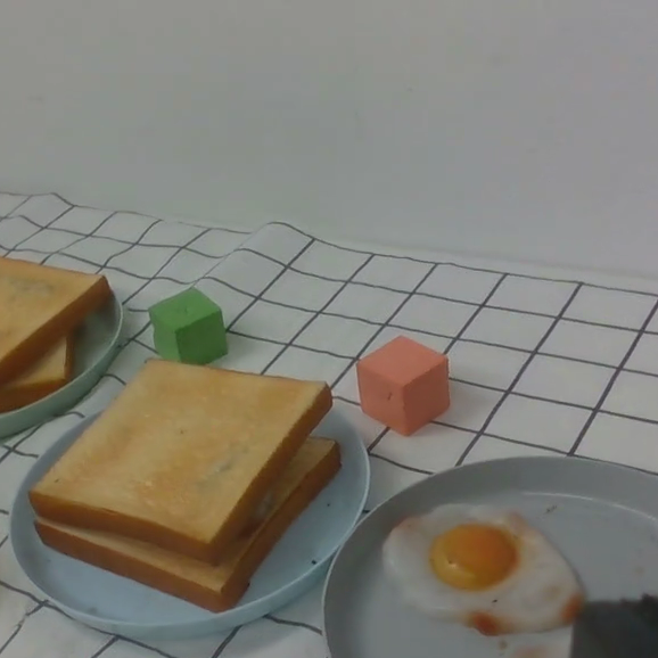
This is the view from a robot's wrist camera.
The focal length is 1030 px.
A hand reaching in from which edge of the photo is more likely to knock the light blue plate near [110, 601], left or right?
left

The green block near [187, 317] is not as close as the pink block near [404, 388] to which side edge of the photo, right or left?
right

If a sheet slid horizontally across the camera's lens and covered the pink block near [404, 388] before the green block near [187, 317], which side did it come in from, left or right?
right

